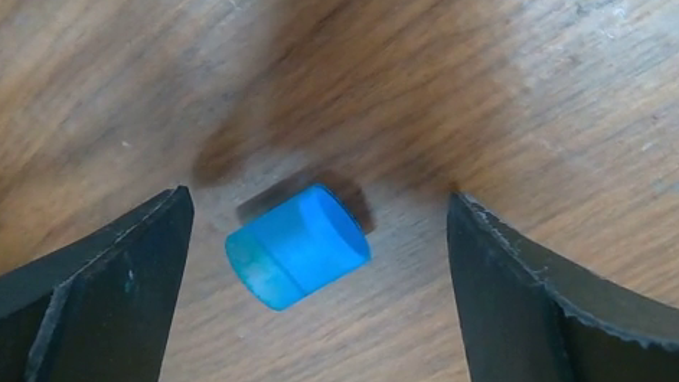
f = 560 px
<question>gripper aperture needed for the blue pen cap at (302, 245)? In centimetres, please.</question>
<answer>3.3</answer>
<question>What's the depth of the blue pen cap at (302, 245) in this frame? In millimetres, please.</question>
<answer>142</answer>
